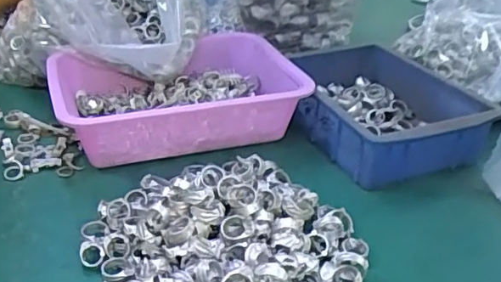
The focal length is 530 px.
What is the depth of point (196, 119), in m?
0.651
